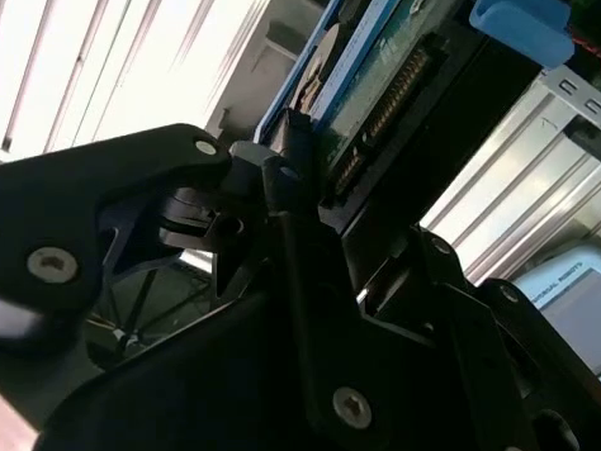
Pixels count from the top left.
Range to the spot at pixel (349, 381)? It's roughly 7.0 centimeters from the lens.
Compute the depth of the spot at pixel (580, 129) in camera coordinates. Estimated at 34.2 centimeters.
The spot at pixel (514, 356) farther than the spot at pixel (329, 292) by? Approximately 2.4 centimeters.
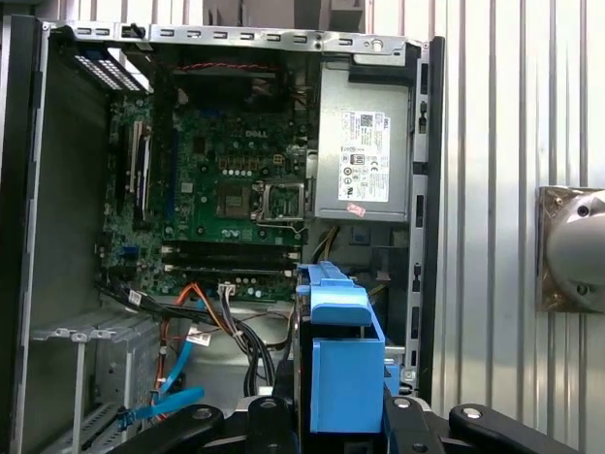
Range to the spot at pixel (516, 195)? It's roughly 49.1 centimeters from the lens.
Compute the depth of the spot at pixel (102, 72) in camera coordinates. Estimated at 41.3 centimeters.
